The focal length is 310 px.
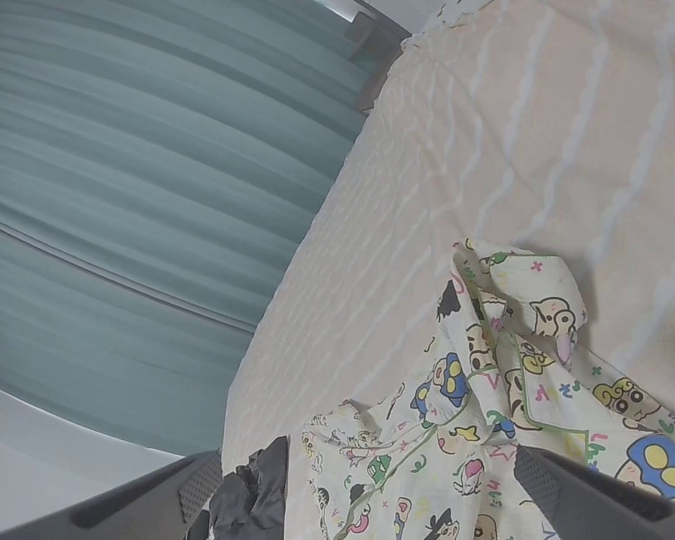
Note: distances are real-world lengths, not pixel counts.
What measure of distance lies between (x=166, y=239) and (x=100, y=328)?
0.821 metres

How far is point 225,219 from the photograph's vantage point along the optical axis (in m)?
1.579

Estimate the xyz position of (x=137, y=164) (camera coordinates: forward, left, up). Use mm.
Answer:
(1377, 1002, 541)

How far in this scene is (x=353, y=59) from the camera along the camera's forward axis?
4.533 ft

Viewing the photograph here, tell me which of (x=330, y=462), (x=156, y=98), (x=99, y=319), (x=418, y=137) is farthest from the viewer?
(x=99, y=319)

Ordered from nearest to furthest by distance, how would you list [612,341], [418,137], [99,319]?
[612,341], [418,137], [99,319]

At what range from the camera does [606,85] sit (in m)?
0.212

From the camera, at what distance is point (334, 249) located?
34.60 inches

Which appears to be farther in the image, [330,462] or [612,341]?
[330,462]

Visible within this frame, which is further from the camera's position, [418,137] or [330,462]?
[418,137]

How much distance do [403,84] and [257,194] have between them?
43.35 inches

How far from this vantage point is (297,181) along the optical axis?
5.143 ft

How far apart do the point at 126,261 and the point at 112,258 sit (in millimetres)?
90

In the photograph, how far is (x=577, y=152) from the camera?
0.802 ft

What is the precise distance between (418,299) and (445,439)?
0.672ft

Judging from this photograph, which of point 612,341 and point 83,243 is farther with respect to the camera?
point 83,243

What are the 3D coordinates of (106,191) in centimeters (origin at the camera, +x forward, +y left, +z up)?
(139.3, 120.9, 43.0)

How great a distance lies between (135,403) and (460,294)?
102.02 inches

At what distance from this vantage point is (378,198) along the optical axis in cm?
72.6

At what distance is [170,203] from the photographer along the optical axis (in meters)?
1.492

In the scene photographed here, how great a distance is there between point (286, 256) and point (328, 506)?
1453mm

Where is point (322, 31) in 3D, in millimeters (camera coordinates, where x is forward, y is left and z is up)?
(1301, 86, 1158)

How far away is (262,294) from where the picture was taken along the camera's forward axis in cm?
180.0
